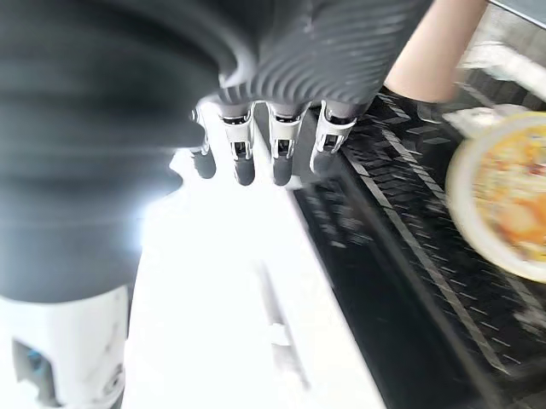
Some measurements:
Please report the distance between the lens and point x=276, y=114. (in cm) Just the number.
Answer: 14.0
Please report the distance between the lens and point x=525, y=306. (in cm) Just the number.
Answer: 32.6
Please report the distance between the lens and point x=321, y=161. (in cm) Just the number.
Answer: 17.5
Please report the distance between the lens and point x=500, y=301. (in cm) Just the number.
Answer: 32.8
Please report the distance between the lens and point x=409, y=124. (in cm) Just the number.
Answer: 49.7
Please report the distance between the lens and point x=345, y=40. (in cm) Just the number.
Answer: 6.4
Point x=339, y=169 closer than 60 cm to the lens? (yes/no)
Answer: Yes
